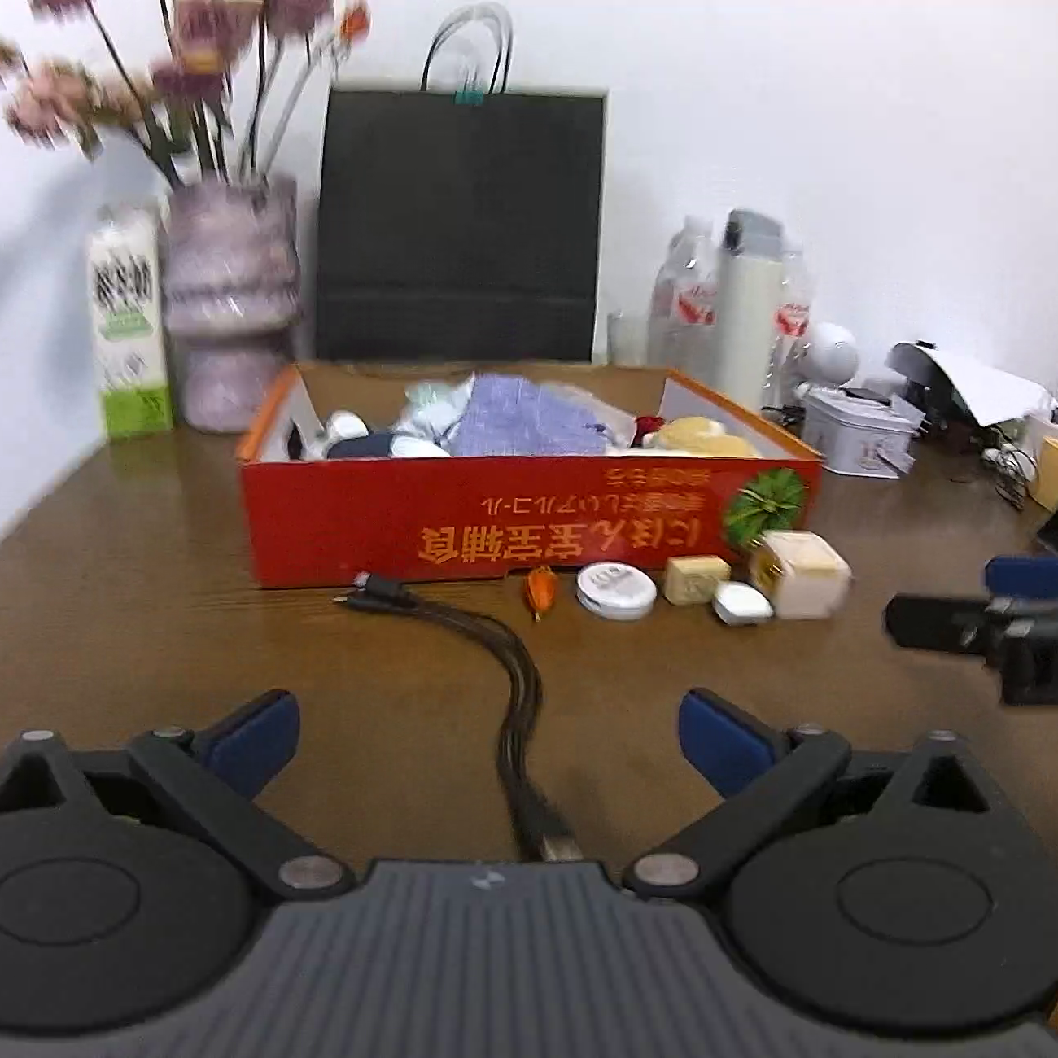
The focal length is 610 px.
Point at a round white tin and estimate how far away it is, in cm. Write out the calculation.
Location: (615, 587)
Opposite edges: (576, 591), (656, 591)
Size in the image = 656 - 576 = 80 px
Actual size ≈ 4.1 cm
Depth = focal length · actual size / size in the image = 610 · 4.1 / 80 = 31.3 cm
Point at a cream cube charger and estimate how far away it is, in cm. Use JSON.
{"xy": [806, 574], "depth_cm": 28.5}
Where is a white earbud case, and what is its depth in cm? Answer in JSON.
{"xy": [741, 605], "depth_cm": 28.5}
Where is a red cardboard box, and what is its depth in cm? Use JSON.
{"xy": [529, 521], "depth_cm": 30.1}
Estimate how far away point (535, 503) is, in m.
0.296
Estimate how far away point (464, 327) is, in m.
0.515
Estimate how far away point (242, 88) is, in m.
0.446
